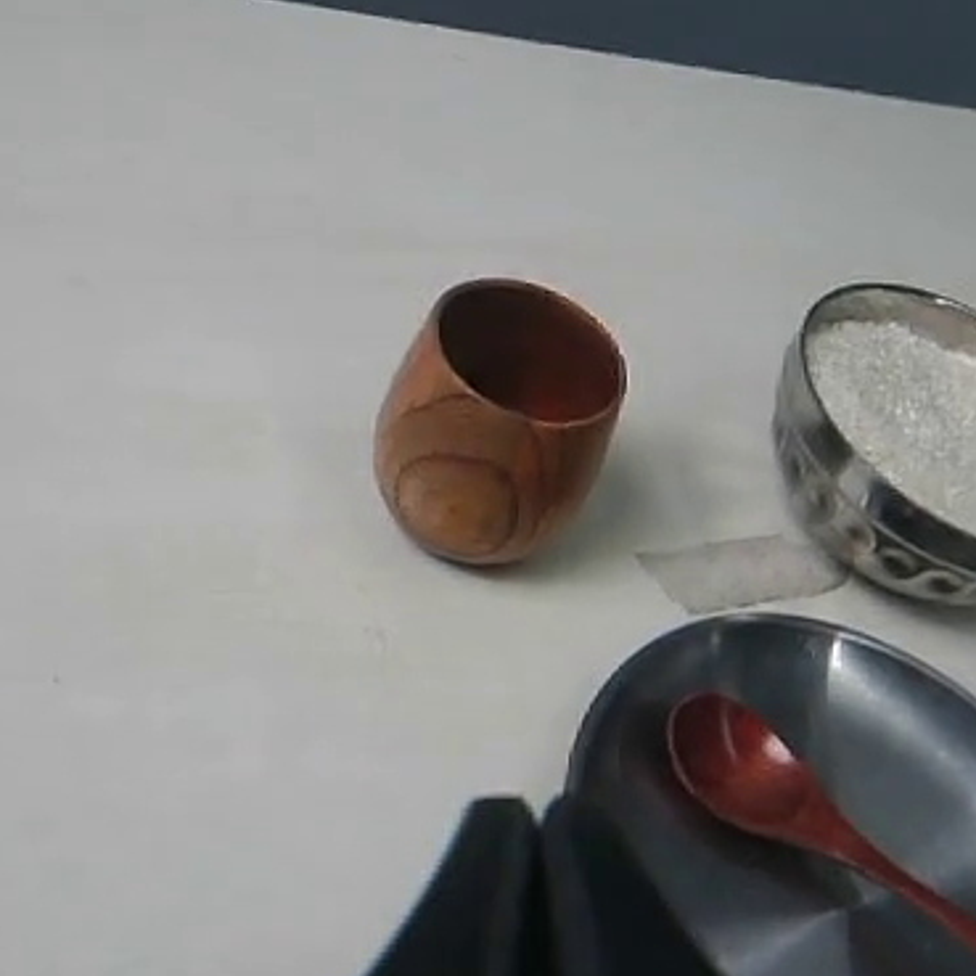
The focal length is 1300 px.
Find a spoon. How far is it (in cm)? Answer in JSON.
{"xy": [733, 765], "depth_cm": 41.7}
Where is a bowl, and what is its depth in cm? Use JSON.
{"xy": [876, 522], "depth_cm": 45.7}
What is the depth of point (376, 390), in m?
0.48
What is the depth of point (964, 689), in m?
0.47
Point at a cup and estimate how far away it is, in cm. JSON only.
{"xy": [522, 384], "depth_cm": 44.9}
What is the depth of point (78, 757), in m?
0.35
